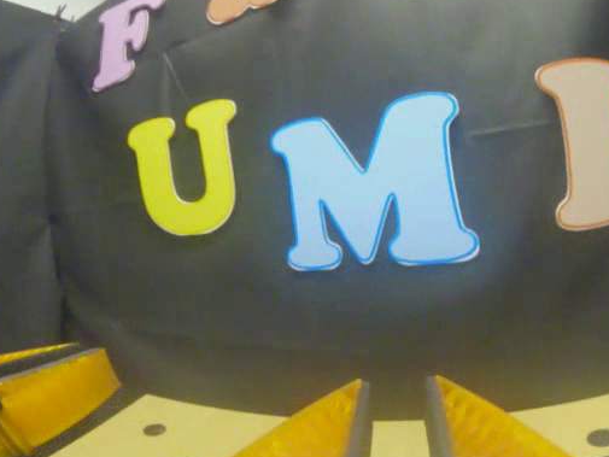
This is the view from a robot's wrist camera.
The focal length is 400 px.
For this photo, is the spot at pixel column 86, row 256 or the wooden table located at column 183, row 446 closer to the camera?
The wooden table located at column 183, row 446
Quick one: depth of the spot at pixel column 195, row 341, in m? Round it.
Approx. 0.83 metres
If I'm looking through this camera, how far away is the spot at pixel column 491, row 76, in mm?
Approx. 539 millimetres
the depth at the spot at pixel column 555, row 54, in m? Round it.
Approx. 0.48 metres
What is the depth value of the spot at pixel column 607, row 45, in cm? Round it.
Approx. 44 centimetres
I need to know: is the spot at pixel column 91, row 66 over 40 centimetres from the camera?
Yes
